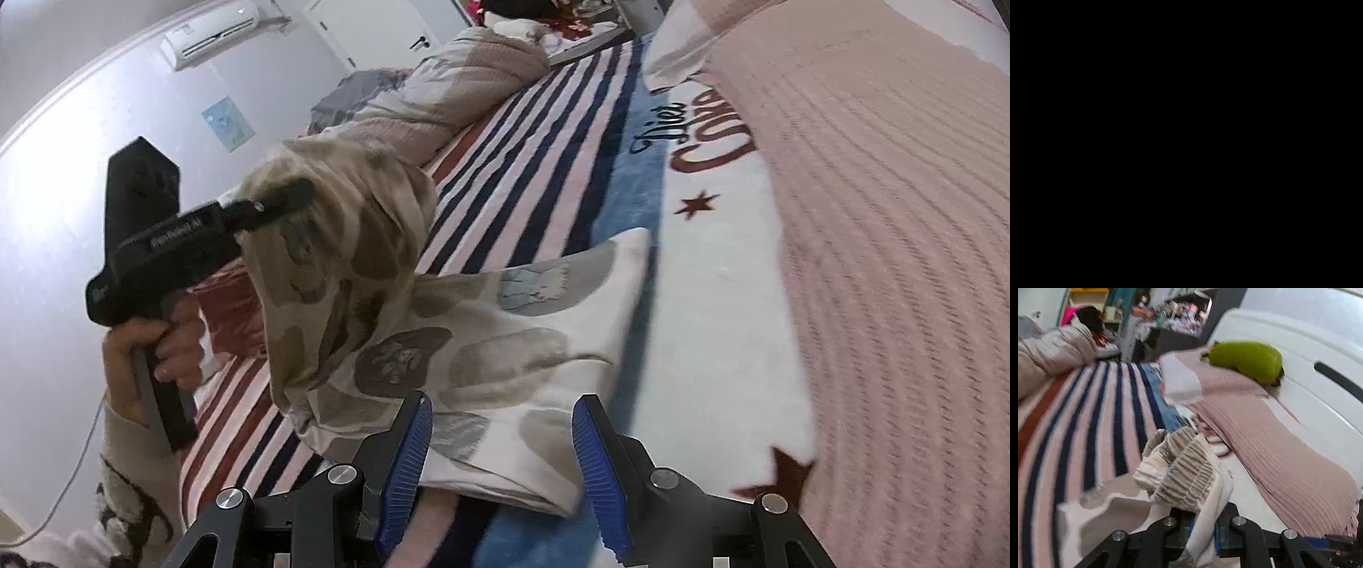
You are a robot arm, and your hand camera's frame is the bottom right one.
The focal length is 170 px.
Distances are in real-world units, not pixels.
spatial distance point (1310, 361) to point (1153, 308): 242.9 cm
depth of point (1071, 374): 63.9 cm
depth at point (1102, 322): 138.1 cm
